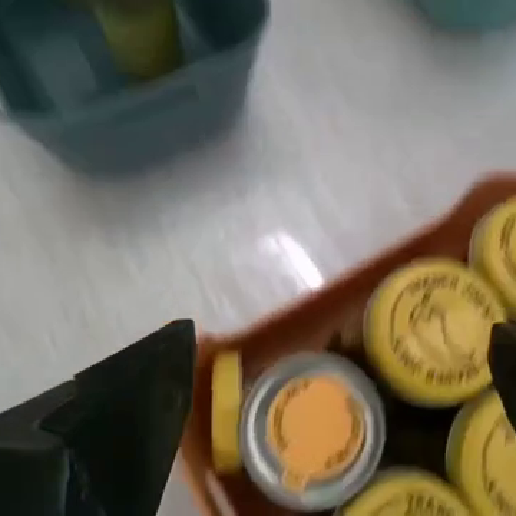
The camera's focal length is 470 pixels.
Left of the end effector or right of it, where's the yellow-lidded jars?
right

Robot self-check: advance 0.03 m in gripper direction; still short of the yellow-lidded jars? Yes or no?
Yes

